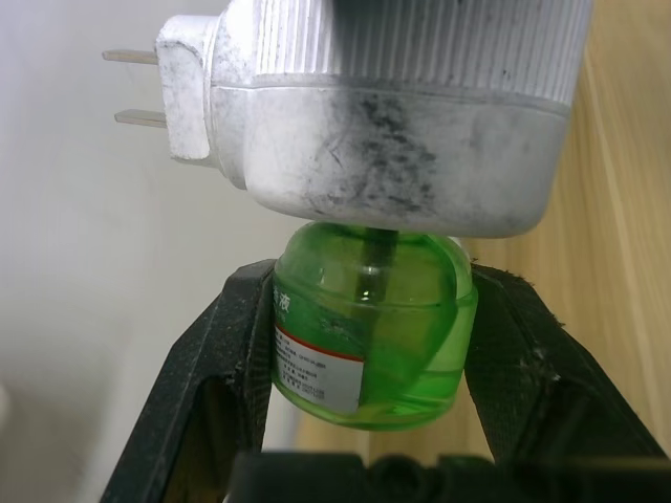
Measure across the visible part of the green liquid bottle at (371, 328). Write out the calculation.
Real size ≈ 3.6 cm
Edges: (275, 318), (468, 340)
Apparent size = √((468 − 275)² + (340 − 318)²) = 194 px
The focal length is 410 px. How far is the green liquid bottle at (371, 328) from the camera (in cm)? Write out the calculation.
Distance = focal length × real size ÷ apparent size = 410 × 3.6 ÷ 194 = 7.6 cm
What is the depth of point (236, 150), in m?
0.064
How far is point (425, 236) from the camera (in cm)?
7.0
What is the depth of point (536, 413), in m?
0.064
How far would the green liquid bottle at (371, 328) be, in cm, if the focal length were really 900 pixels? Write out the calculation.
Distance = focal length × real size ÷ apparent size = 900 × 3.6 ÷ 194 = 16.7 cm
